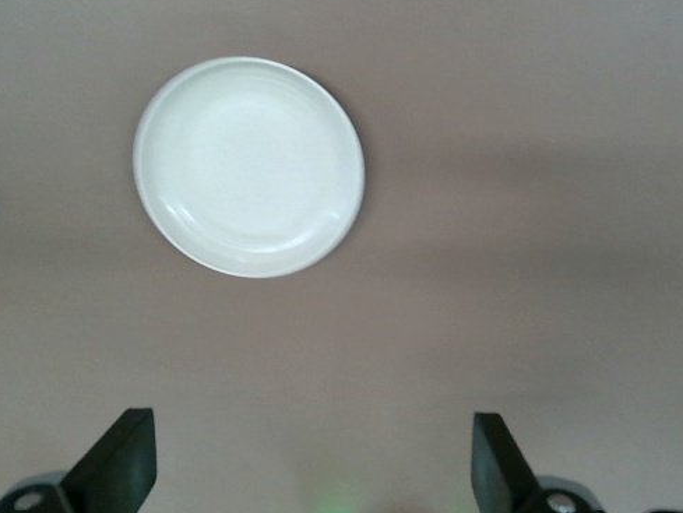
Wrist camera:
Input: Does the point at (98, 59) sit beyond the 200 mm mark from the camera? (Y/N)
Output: Y.
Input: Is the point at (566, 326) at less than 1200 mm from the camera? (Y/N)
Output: Y.
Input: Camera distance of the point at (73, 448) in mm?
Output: Depth: 631 mm.
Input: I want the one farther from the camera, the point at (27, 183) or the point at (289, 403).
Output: My answer is the point at (289, 403).
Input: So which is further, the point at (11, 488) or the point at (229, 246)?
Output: The point at (11, 488) is further away.
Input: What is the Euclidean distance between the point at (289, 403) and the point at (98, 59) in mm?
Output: Somewhere around 391 mm.
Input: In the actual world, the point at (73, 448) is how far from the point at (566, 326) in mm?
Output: Just about 563 mm.
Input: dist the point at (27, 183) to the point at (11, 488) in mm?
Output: roughly 383 mm
